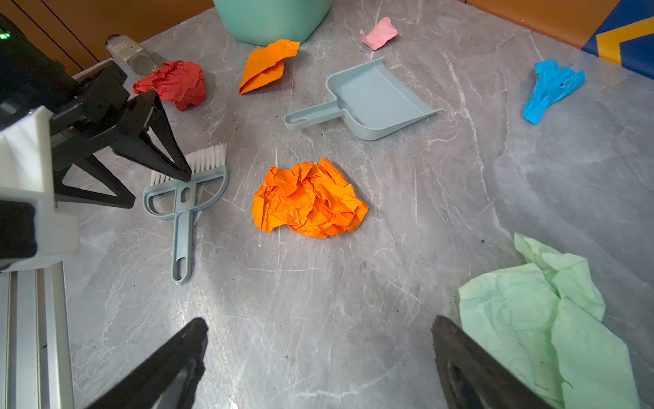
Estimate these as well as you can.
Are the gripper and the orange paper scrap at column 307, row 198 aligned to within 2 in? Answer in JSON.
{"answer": true}
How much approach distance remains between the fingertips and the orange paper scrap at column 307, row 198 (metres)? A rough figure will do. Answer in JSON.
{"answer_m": 0.16}
